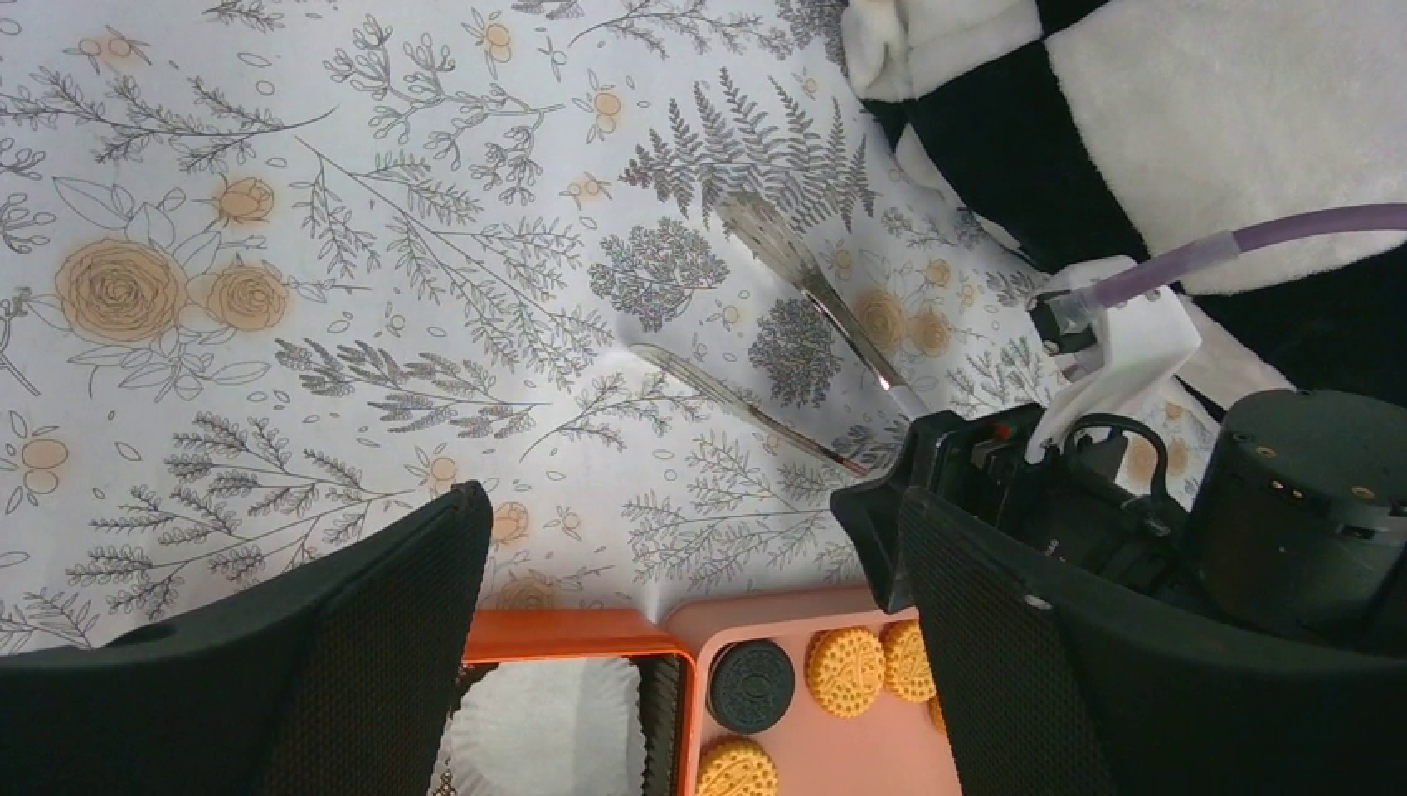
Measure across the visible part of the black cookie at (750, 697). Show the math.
Physical span ≈ 4.4 cm
Edges: (750, 642), (750, 733)
Span in the image = 733 - 642 = 91 px
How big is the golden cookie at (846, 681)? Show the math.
Physical span ≈ 4.7 cm
Edges: (846, 629), (846, 717)
Span in the image = 717 - 629 = 88 px
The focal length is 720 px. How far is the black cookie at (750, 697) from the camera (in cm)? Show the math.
Distance = focal length · physical span / span in the image = 720 · 4.4 / 91 = 34.8 cm
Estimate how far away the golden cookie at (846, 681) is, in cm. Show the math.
Distance = focal length · physical span / span in the image = 720 · 4.7 / 88 = 38.5 cm
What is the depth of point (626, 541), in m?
0.35
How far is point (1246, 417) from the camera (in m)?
0.20
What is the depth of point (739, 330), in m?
0.38
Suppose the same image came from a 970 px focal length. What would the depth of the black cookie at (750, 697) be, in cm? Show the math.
Distance = focal length · physical span / span in the image = 970 · 4.4 / 91 = 46.9 cm
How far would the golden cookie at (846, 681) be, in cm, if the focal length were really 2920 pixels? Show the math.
Distance = focal length · physical span / span in the image = 2920 · 4.7 / 88 = 156.0 cm
